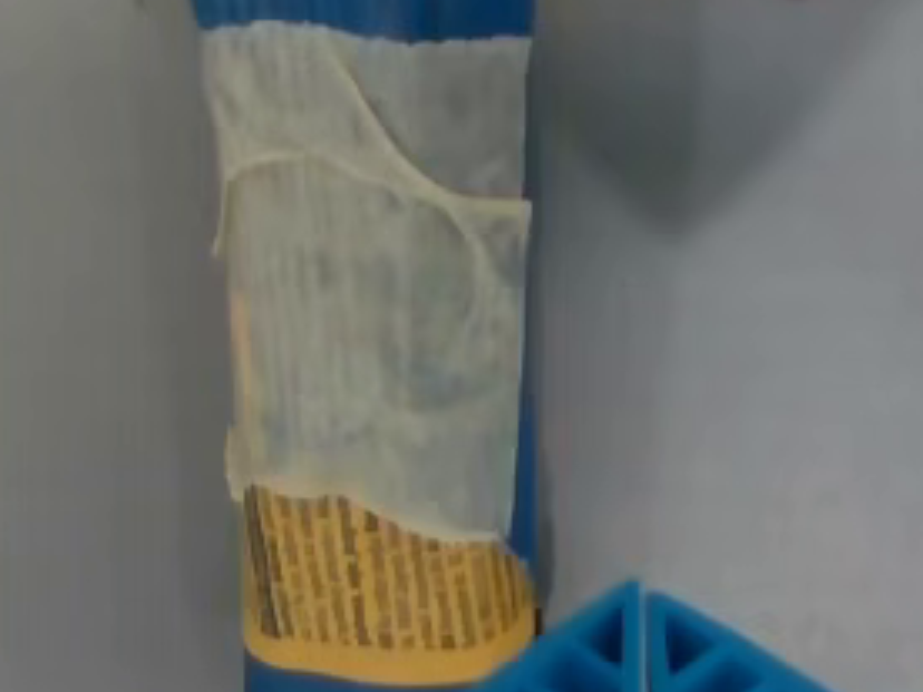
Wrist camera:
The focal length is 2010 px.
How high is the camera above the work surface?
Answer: The camera is at 23.0 cm.
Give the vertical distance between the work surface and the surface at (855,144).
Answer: It's 0.0 cm up.
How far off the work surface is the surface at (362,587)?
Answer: It's 2.4 cm up.
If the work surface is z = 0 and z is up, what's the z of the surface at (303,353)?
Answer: Its height is 2.7 cm.
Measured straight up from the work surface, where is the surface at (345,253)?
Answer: Its height is 3.0 cm.
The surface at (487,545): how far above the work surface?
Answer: It's 2.5 cm up.
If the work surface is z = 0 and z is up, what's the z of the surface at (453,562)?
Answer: It's 2.6 cm up.
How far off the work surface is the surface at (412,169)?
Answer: It's 3.1 cm up.
